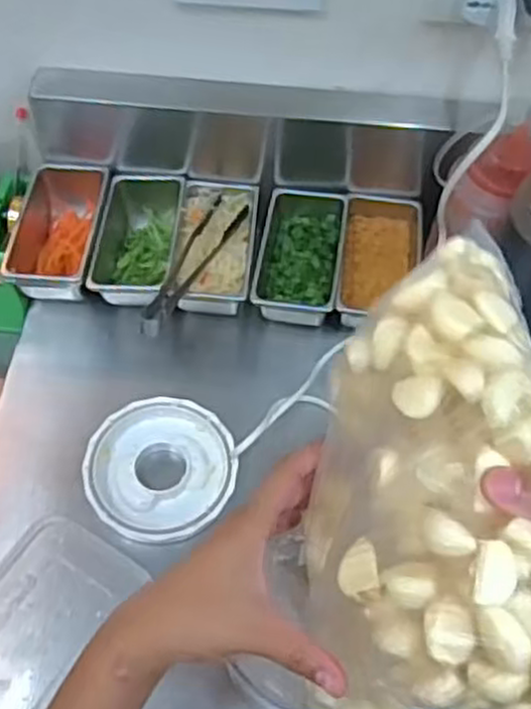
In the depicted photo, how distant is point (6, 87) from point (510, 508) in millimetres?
627

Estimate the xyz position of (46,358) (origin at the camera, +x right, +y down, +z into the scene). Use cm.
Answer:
(-20.3, 0.4, 70.0)

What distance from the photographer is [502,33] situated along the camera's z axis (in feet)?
1.809

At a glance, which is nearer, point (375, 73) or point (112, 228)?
point (375, 73)

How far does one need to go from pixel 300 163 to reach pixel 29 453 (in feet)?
1.229

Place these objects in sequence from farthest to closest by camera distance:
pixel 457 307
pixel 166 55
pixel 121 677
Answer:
pixel 166 55 → pixel 121 677 → pixel 457 307

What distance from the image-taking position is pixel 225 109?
0.752 meters

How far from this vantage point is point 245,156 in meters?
0.750

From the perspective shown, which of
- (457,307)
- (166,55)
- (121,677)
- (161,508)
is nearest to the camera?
(457,307)

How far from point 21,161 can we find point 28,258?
9.6 cm

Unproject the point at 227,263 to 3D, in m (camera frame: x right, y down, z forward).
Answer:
(-0.035, -0.083, 0.693)

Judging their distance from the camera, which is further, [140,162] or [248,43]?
[140,162]

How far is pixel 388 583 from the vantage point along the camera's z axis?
0.312 metres

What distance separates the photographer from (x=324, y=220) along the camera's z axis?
0.739 metres

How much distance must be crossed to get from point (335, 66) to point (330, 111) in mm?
89

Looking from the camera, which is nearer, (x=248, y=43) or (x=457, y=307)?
(x=457, y=307)

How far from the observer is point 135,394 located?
0.710m

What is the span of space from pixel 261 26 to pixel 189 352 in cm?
29.6

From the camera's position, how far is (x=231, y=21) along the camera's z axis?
0.641 metres

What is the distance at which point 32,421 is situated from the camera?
2.210ft

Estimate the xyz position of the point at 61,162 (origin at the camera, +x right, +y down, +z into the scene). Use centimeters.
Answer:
(-20.2, -19.0, 74.6)

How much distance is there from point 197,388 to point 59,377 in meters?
0.129

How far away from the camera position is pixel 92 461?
62.3 centimetres
